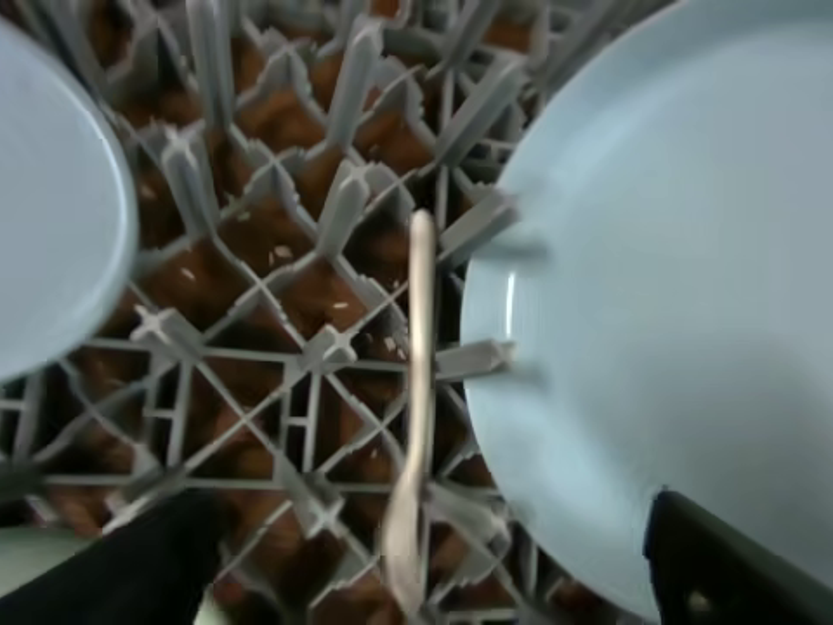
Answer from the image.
### Where does the plate at pixel (731, 283) sit laterally compared with the fingertips? Answer in inches. Just the number. Positive means right.
+3.7

### The grey plastic grid rack at pixel (314, 115): how far in front of the fingers, along the direction the hand points? Answer in inches. Just the number.
7.9

### Do you need to move left to be aligned with the grey plastic grid rack at pixel (314, 115)?
yep

### Question for the scene: gripper goes 1.6 inches ahead in its facing direction — is the plate at pixel (731, 283) still beyond it?
yep

